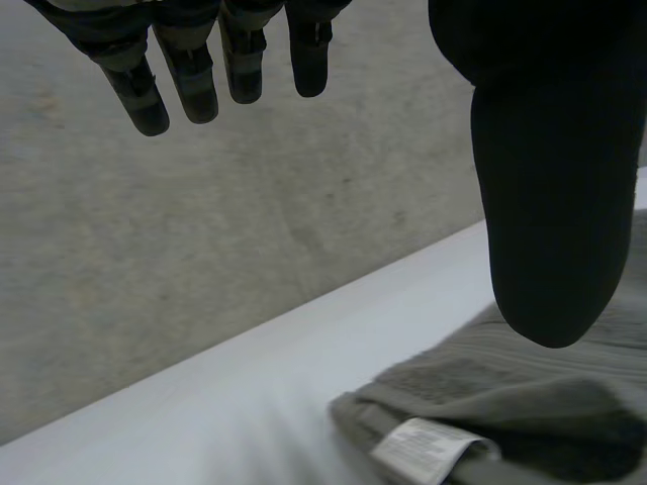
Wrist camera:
> What is the distance between the camera and pixel (248, 302)? (Unit: mm)
About 632 mm
> depth of pixel (347, 249)
(Unit: mm)
About 693 mm
> Does the gap between the lens and pixel (215, 408) exceed 300 mm? (Y/N)
Y
